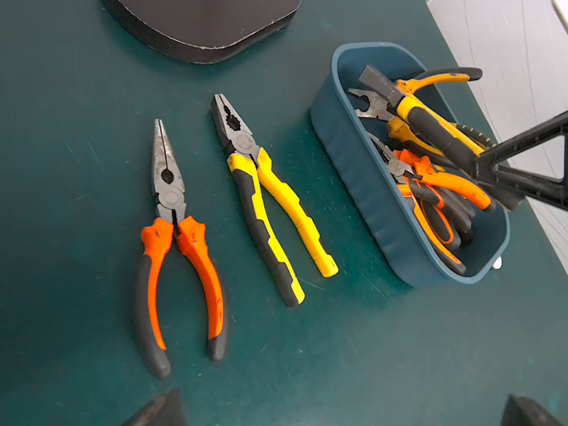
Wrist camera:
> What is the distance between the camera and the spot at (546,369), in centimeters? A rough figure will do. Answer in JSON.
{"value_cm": 37}
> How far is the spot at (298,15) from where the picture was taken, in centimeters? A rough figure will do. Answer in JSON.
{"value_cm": 42}
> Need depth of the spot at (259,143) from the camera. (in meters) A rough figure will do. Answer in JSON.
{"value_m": 0.32}
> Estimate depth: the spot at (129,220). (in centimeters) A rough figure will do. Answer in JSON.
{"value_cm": 25}
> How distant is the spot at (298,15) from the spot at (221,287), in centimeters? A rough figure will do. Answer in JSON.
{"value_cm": 33}
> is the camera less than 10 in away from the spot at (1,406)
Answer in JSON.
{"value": true}
